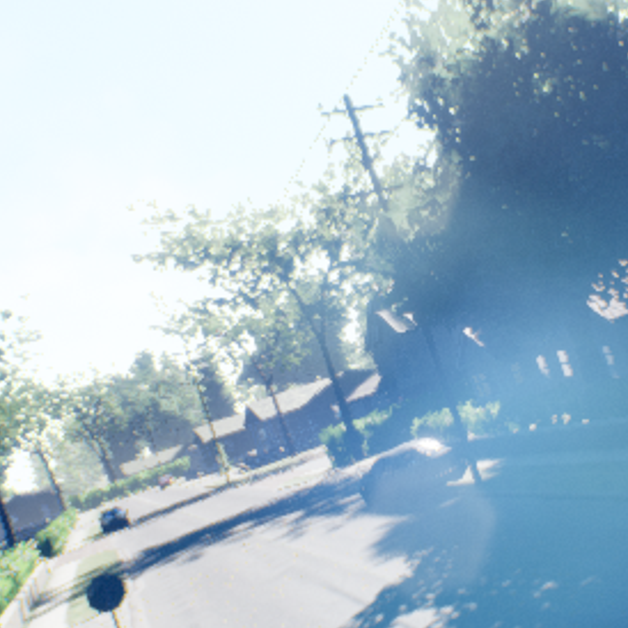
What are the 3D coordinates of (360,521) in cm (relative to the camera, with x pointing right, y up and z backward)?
(155, -635, -2223)

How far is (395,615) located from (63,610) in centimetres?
1711

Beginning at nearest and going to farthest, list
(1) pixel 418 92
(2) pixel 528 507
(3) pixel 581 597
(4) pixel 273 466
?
1. (3) pixel 581 597
2. (2) pixel 528 507
3. (1) pixel 418 92
4. (4) pixel 273 466

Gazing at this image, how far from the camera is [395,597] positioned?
13.0 meters

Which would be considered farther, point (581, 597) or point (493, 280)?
point (493, 280)

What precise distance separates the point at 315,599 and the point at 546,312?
10321mm

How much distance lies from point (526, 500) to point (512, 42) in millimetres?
11409

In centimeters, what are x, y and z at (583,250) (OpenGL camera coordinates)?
(766, 177, -1986)

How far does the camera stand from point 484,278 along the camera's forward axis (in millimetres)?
21908

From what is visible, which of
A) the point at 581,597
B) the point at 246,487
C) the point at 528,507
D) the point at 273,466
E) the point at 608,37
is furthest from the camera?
the point at 273,466

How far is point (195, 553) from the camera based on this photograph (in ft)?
93.1

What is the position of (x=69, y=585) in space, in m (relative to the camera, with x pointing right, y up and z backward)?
(-9.79, -11.26, -31.70)

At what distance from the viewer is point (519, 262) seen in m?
19.7

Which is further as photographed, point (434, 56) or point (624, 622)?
point (434, 56)

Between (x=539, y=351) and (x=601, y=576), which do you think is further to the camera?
(x=539, y=351)

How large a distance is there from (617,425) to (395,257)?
740 cm

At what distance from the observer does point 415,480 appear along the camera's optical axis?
70.1 ft

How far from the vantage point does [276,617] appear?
48.1ft

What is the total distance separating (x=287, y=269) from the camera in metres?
47.1

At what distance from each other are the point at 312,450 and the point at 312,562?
53655 mm

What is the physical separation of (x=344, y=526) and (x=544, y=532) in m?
9.80

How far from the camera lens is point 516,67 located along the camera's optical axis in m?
19.0

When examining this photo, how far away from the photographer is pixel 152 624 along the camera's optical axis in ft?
60.2
